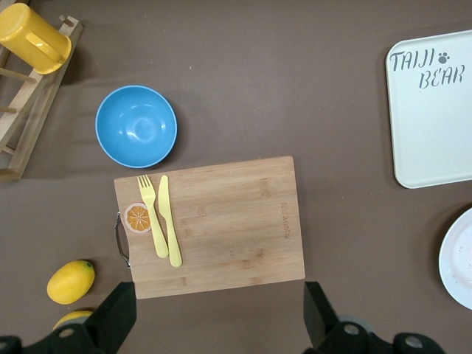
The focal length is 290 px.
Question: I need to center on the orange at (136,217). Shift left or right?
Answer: Left.

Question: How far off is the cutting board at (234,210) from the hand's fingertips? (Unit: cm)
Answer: Approx. 36.4 centimeters.

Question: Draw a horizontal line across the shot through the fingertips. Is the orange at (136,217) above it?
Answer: Yes.

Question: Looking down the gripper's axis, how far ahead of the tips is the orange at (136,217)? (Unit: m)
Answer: Approx. 0.359 meters.

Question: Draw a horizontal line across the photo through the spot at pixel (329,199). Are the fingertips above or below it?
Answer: Below.

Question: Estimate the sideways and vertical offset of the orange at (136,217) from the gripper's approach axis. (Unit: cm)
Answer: Left: 17.7 centimeters, then down: 3.8 centimeters.

